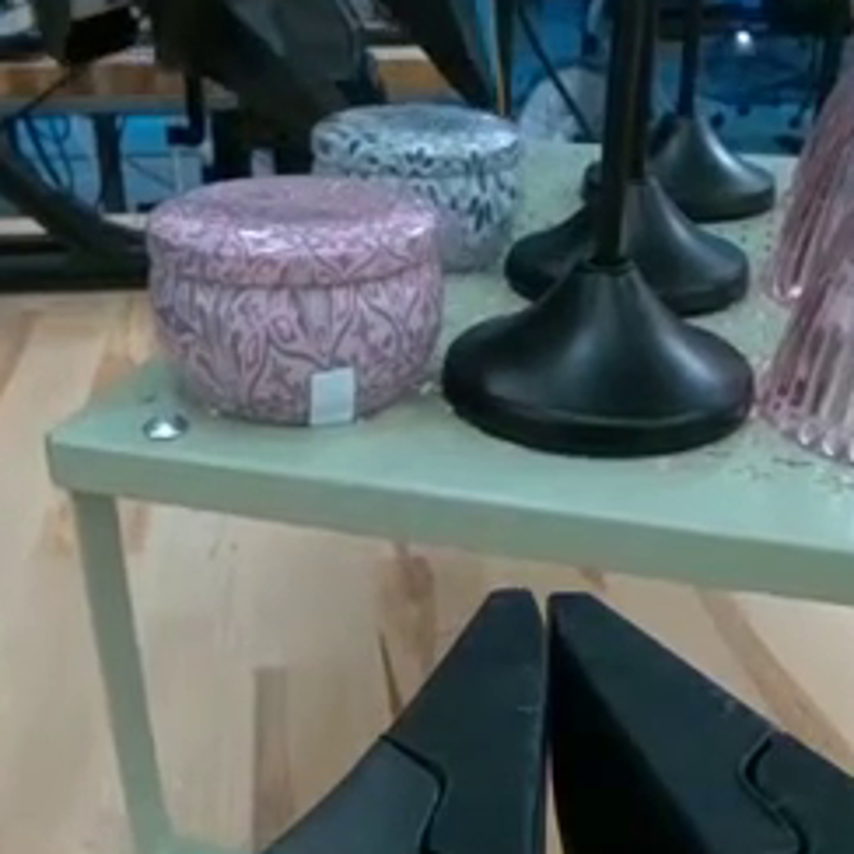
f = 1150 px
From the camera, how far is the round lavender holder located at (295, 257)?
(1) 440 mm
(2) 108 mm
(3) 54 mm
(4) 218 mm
4
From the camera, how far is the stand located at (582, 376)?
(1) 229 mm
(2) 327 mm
1
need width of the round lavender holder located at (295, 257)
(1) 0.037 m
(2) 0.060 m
2
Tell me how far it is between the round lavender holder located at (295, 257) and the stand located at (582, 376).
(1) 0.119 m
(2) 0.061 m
2
